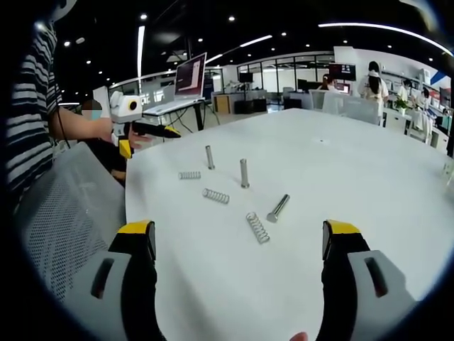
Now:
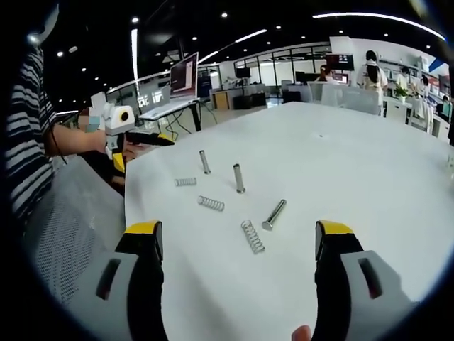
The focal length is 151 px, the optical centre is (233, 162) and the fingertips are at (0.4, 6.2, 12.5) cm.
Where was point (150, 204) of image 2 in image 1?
[153, 196]
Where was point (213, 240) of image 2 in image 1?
[218, 230]
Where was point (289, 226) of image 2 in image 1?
[292, 219]
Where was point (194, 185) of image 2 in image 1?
[198, 178]
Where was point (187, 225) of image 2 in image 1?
[192, 216]
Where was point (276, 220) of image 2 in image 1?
[280, 213]
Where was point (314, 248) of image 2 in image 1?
[321, 247]
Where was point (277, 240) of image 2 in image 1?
[282, 232]
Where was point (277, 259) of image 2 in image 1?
[281, 251]
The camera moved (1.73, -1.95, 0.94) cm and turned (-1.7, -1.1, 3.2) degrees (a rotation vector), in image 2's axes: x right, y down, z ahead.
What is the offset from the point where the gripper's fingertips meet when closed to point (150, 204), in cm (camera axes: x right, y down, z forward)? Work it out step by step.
Match in image 1: (153, 196)
Lens distortion: too large to triangulate
Depth ≈ 29.2 cm
Right of the camera ≈ -18.7 cm
Down from the camera ≈ 9.5 cm
From the fingertips = (right, down, depth) - fingertips = (-18.7, 9.5, 29.2) - (0.4, 6.2, 12.5) = (-19.1, 3.3, 16.7) cm
Is that point where the fingertips would close? no
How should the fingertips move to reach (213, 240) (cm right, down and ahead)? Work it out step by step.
Match in image 1: (218, 230)
Lens distortion: too large to triangulate
Depth ≈ 20.2 cm
Right of the camera ≈ -3.0 cm
Down from the camera ≈ 11.6 cm
From the fingertips = (right, down, depth) - fingertips = (-3.0, 11.6, 20.2) - (0.4, 6.2, 12.5) = (-3.4, 5.4, 7.7) cm
Is that point where the fingertips would close? no
